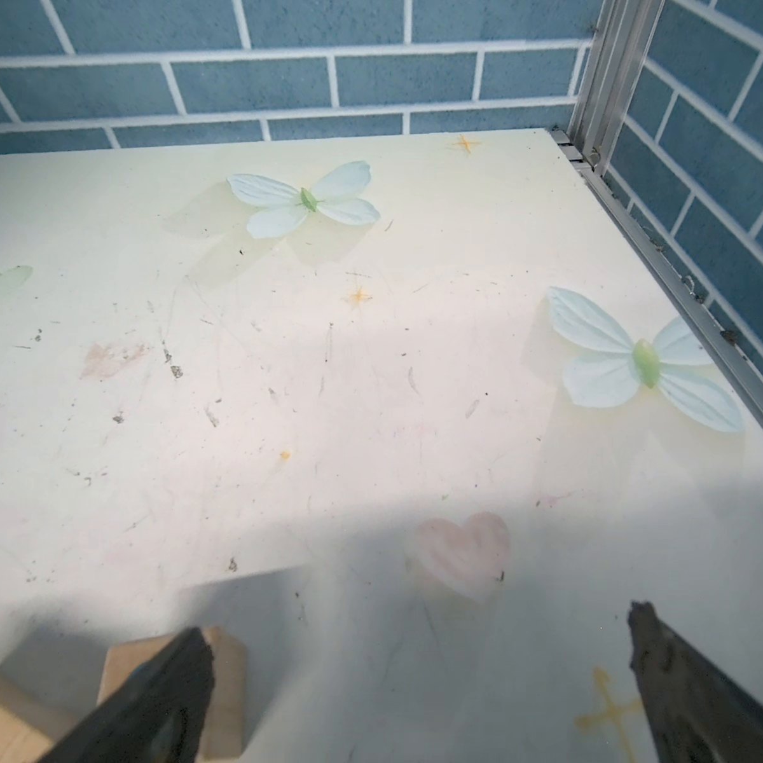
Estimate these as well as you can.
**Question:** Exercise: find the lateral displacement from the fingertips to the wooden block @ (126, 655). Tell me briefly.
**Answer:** 7.9 cm left, more or less.

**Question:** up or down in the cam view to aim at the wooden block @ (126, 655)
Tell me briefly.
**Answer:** Go down.

